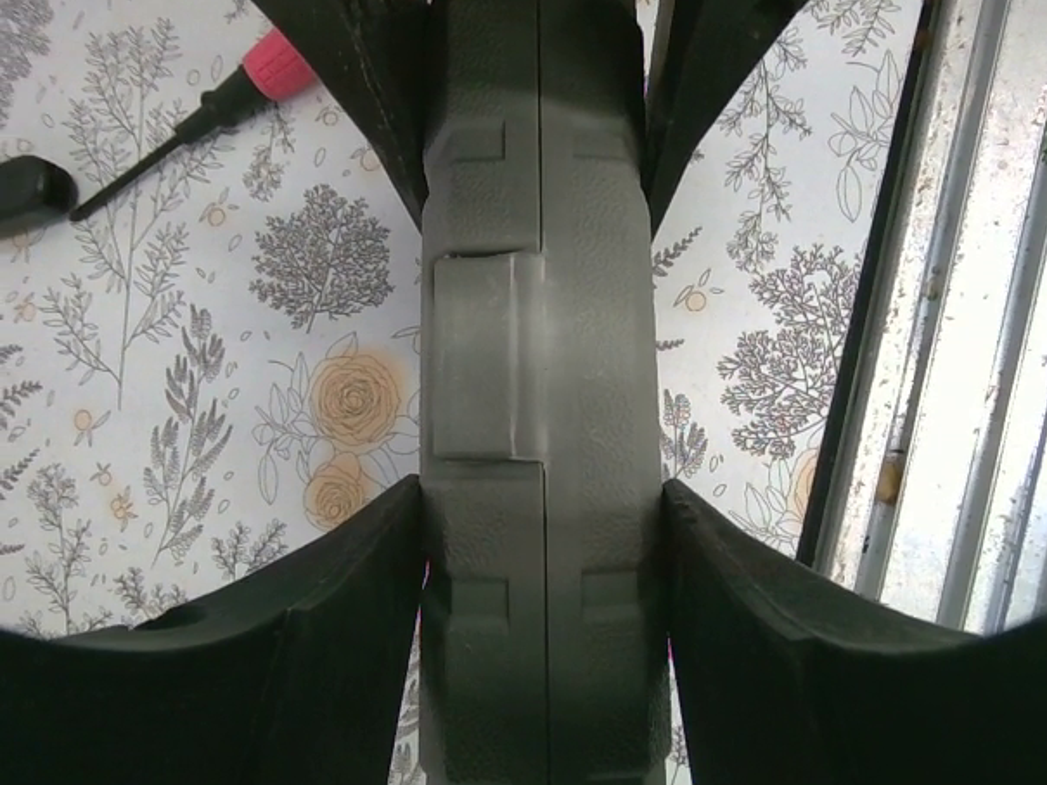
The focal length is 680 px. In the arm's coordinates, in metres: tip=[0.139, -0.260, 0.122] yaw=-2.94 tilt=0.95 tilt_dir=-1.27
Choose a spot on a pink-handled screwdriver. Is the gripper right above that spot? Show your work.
Pink-handled screwdriver: at (270, 75)
Going straight down, the gripper lands at: (540, 488)
Offset right in the image ≈ -0.121 m
Offset up in the image ≈ 0.155 m
Image right, in the arm's axes = (cos(yaw), sin(yaw)) = (cos(-2.94), sin(-2.94)) = (-0.980, -0.200)
Image up, in the arm's axes = (-sin(yaw), cos(yaw)) = (0.200, -0.980)
Move = offset right × image right + offset up × image up = -0.121 × (-0.980, -0.200) + 0.155 × (0.200, -0.980) = (0.150, -0.128) m
Target = tip + move = (0.139, -0.260) + (0.150, -0.128) = (0.289, -0.388) m
Distance to move = √(0.150² + (-0.128)²) = 0.197 m
Lined up (within 0.02 m)? 0.197 ≥ 0.02, so no
